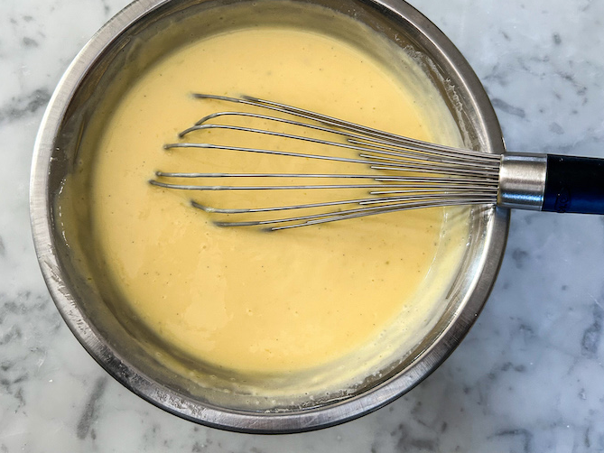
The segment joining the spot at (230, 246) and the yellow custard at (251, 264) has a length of 1.4 cm.
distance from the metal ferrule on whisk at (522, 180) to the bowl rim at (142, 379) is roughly 18.9 cm
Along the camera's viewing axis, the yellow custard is 39.1 cm out.
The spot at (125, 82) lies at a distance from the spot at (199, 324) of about 12.6 cm.
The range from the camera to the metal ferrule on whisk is 34.4 cm.
